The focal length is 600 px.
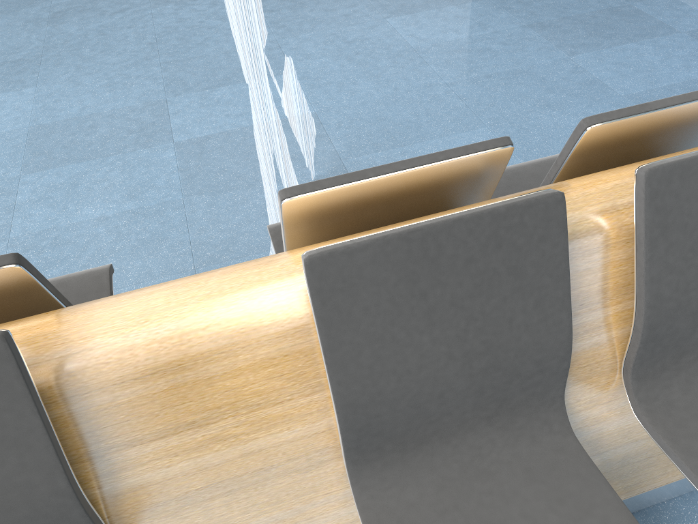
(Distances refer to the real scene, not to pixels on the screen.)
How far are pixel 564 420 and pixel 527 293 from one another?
35 cm

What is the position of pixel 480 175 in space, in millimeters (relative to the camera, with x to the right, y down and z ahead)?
(280, -184, 1289)

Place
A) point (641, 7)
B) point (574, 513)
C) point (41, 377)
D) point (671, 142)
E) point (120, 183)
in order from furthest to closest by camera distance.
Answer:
1. point (641, 7)
2. point (120, 183)
3. point (671, 142)
4. point (574, 513)
5. point (41, 377)

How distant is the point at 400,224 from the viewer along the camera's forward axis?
1235 millimetres

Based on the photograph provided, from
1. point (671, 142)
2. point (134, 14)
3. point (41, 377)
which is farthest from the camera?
point (134, 14)

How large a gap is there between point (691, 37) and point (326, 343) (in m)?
3.43

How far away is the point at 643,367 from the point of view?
1.32 m

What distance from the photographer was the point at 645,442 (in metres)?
1.47

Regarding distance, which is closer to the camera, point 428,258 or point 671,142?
point 428,258

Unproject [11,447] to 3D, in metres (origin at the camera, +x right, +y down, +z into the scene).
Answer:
(-0.55, 0.30, 0.99)

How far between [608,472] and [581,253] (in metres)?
0.61

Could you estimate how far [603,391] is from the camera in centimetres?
137

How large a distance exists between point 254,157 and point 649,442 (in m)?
2.07

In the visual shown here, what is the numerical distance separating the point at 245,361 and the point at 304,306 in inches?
5.9

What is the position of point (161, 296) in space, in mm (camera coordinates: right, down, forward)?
(-346, 64, 1117)

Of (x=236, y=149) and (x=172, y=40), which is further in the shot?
(x=172, y=40)

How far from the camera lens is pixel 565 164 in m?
1.37

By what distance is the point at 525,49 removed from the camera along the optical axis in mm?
3505

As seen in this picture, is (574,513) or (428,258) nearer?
(428,258)

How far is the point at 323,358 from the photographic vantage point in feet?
3.58

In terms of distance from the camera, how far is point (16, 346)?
3.16 ft

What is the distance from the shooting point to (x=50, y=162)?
2986mm

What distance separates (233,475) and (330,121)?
219cm
